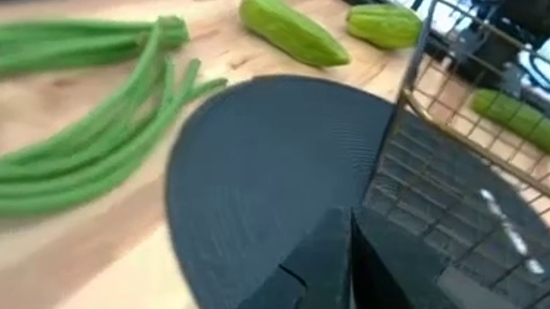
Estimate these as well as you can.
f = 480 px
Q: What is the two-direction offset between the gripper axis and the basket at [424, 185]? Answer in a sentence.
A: Move 99 mm to the right and 127 mm down.
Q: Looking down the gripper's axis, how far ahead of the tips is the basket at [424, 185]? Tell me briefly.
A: 300 mm in the pointing direction.
